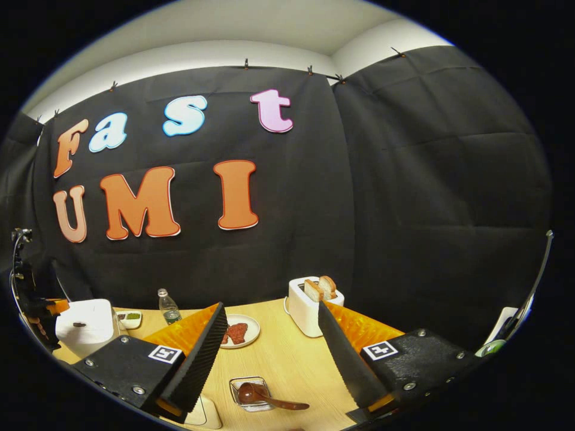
Comparing the surface at (x=243, y=236) with the surface at (x=430, y=188), the object at greater depth is the surface at (x=243, y=236).
By my estimate, the surface at (x=213, y=254) is 75.0 centimetres from the camera.
In camera coordinates, the surface at (x=140, y=276) has a depth of 63.0 centimetres.
Straight-line distance, the surface at (x=290, y=173) to the surface at (x=393, y=257): 63.0 centimetres.
